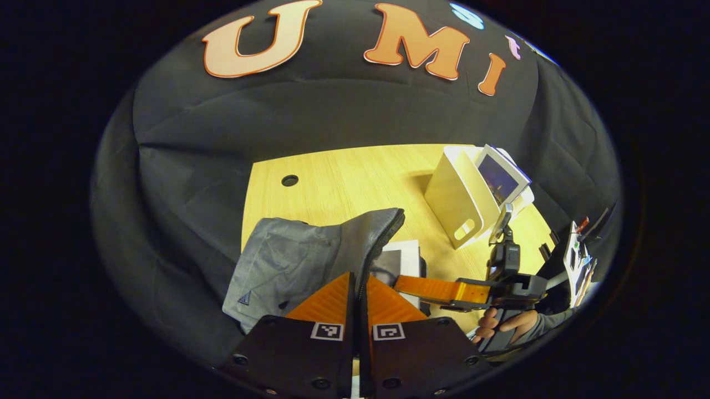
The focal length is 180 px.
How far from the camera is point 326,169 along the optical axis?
2.014ft

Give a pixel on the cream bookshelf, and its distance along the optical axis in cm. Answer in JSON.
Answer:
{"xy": [460, 205], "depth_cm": 39.3}

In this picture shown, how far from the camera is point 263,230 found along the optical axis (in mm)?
394

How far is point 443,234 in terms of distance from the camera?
0.468 metres

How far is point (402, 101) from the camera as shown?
52.5 cm

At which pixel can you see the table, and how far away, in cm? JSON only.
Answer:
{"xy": [344, 177], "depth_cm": 59.1}

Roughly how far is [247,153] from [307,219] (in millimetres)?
384

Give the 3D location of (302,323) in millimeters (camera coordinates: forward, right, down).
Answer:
(64, -24, 66)

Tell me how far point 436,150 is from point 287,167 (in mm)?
677

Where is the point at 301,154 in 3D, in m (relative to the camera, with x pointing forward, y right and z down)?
(0.655, -0.204, -0.216)

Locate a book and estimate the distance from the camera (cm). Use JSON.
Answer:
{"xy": [502, 177], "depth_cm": 37.8}

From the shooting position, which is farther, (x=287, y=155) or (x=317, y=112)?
(x=287, y=155)

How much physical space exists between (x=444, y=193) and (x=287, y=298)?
49.1 cm

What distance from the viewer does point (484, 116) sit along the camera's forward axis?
2.005 feet

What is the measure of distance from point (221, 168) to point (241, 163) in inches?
3.53

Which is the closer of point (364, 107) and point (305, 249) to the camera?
point (305, 249)

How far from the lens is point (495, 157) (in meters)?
0.391

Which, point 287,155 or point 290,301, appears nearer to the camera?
point 290,301

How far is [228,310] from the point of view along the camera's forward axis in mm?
237

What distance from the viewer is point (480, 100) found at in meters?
0.518
